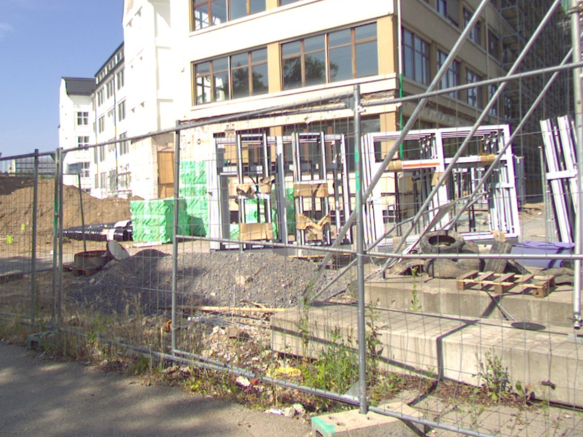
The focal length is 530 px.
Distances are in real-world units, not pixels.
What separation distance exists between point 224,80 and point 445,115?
1369 centimetres

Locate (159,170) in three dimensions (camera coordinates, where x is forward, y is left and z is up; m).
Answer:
(41.91, 10.68, 3.71)

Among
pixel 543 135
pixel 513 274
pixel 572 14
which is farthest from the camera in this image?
pixel 543 135

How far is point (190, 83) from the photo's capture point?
29.7 m

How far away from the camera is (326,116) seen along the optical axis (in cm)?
2556

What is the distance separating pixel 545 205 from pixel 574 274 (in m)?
3.61

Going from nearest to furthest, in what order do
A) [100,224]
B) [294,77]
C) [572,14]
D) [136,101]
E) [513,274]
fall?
[572,14], [513,274], [100,224], [294,77], [136,101]

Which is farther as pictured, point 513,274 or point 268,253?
point 268,253

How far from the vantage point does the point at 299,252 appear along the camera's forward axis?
10.3 metres

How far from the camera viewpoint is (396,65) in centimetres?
2423

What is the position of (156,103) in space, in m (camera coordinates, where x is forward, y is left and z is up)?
(41.29, 10.86, 9.01)

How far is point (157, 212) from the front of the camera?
628 inches

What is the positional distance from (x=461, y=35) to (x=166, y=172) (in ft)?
130

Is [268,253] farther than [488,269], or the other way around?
[268,253]

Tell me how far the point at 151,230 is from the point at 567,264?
11.7 m

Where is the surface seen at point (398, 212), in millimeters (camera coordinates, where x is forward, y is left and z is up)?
(11247, -2099, 132)

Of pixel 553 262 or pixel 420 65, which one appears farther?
pixel 420 65

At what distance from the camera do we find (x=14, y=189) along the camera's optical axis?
71.8ft

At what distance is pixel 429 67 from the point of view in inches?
1139

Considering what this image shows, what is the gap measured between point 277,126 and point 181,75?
7302mm

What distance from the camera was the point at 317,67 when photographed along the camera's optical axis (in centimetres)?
3575

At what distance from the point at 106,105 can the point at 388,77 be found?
5477 centimetres

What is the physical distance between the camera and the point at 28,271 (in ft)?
35.3
